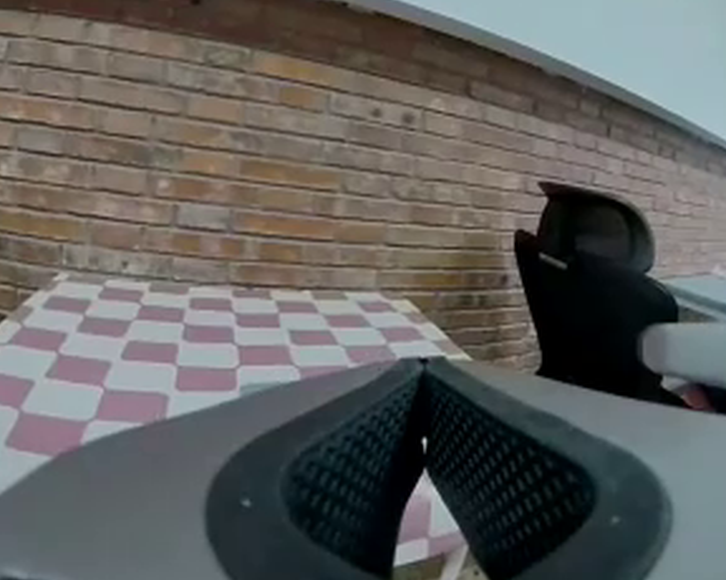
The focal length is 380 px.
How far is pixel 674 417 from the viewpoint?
7.0 cm

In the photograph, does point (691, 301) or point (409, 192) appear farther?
point (691, 301)

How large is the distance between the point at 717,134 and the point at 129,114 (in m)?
2.090

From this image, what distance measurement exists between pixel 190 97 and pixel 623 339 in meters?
0.998

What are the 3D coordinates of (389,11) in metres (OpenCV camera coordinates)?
(0.042, -0.594, 0.672)

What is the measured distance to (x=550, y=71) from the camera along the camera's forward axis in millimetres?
859

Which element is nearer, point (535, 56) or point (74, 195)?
point (74, 195)

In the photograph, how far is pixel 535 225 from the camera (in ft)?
3.544

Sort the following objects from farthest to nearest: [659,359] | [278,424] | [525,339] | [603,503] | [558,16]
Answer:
[525,339] → [558,16] → [659,359] → [278,424] → [603,503]

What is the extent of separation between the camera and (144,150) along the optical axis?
2.344ft

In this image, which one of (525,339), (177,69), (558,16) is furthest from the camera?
(525,339)

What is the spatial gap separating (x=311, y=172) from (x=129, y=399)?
1.868 ft

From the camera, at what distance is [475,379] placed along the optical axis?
10.6 cm

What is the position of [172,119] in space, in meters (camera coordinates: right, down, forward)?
(-0.407, -0.327, 0.707)

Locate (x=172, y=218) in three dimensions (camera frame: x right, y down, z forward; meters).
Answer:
(-0.408, -0.135, 0.781)

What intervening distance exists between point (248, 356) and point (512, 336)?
34.14 inches

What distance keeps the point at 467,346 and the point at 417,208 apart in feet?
1.522

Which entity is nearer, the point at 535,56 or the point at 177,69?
the point at 177,69

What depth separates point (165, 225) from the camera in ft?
2.569

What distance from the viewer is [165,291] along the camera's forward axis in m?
0.790

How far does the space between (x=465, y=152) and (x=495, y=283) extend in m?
0.407

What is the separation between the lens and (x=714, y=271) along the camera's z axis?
5.325 ft

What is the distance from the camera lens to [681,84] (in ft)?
3.171
